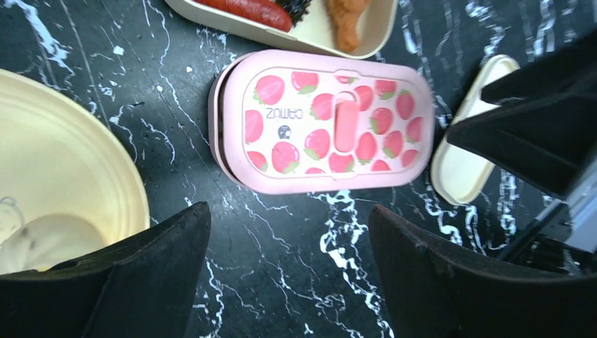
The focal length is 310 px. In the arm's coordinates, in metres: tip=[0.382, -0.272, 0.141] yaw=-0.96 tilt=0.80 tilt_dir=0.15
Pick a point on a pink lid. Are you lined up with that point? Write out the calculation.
Pink lid: pixel (328, 119)
Going straight down, the gripper lands at: (247, 181)
Gap right in the image ≈ 0.064 m
Gap up in the image ≈ 0.042 m
Image right, in the arm's axes = (cos(yaw), sin(yaw)) = (cos(-0.96), sin(-0.96)) = (0.574, -0.819)
Image up, in the arm's axes = (-sin(yaw), cos(yaw)) = (0.819, 0.574)
Move = gap right · image right + gap up · image up = 0.064 · (0.574, -0.819) + 0.042 · (0.819, 0.574) = (0.071, -0.028) m
New position = tip + move = (0.382, -0.272) + (0.071, -0.028) = (0.453, -0.300) m
Distance to move = √(0.071² + (-0.028)²) = 0.076 m
Lined up (within 0.02 m)? 0.076 ≥ 0.02, so no
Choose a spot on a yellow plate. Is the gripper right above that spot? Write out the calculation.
Yellow plate: pixel (69, 174)
Going straight down, the gripper lands at: (247, 181)
Gap right in the image ≈ -0.114 m
Gap up in the image ≈ 0.005 m
Image right, in the arm's axes = (cos(yaw), sin(yaw)) = (cos(-0.96), sin(-0.96)) = (0.574, -0.819)
Image up, in the arm's axes = (-sin(yaw), cos(yaw)) = (0.819, 0.574)
Move = gap right · image right + gap up · image up = -0.114 · (0.574, -0.819) + 0.005 · (0.819, 0.574) = (-0.061, 0.096) m
New position = tip + move = (0.382, -0.272) + (-0.061, 0.096) = (0.321, -0.176) m
Distance to move = √((-0.061)² + 0.096²) = 0.114 m
Lined up (within 0.02 m)? 0.114 ≥ 0.02, so no
